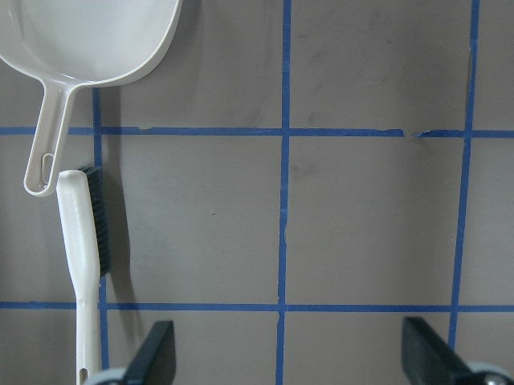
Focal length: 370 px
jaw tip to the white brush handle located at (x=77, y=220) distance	36.4 cm
